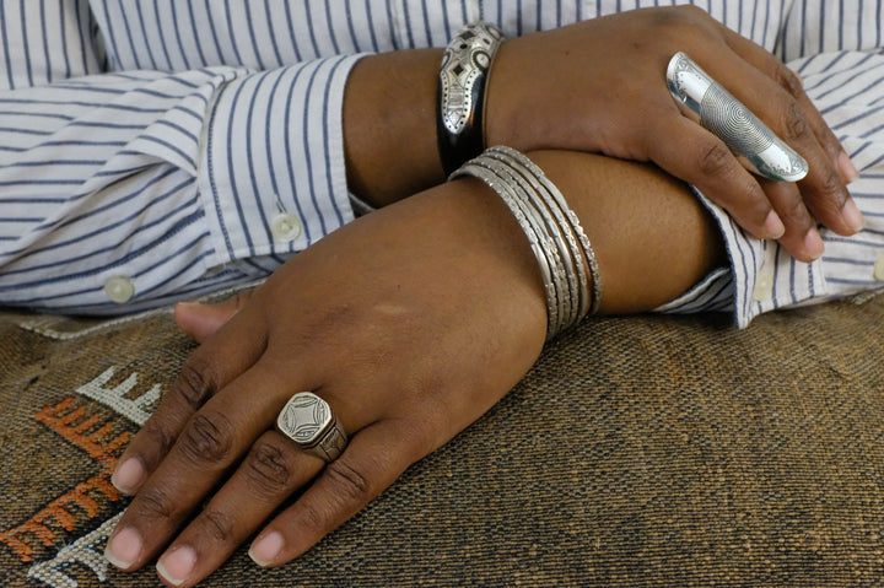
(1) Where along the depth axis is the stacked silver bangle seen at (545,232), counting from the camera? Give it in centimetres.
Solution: 39.0
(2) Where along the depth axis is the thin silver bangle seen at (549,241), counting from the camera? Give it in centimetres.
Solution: 38.9
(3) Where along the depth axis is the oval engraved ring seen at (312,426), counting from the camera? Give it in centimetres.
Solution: 35.9
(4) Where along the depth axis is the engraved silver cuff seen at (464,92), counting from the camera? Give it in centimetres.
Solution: 44.7
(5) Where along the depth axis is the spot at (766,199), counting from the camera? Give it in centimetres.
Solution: 41.2
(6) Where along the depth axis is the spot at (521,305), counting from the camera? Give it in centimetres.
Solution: 38.9
